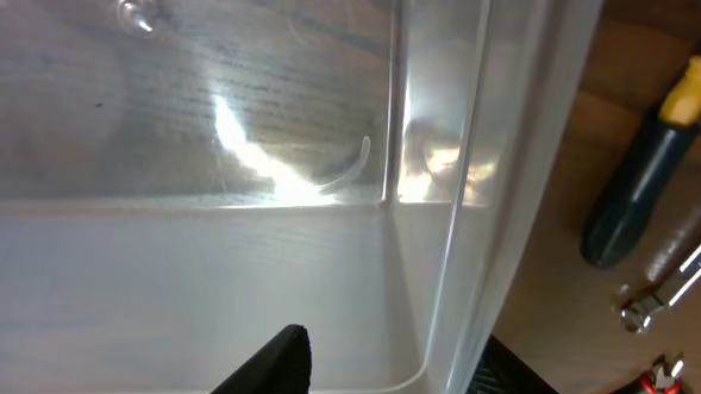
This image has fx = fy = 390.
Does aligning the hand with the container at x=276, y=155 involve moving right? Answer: No.
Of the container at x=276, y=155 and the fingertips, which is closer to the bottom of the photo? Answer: The fingertips are closer to the bottom edge than the container at x=276, y=155.
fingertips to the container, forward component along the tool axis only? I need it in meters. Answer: Something like 0.089 m.
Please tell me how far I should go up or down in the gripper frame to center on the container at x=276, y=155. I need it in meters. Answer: The gripper should go 0.025 m up.
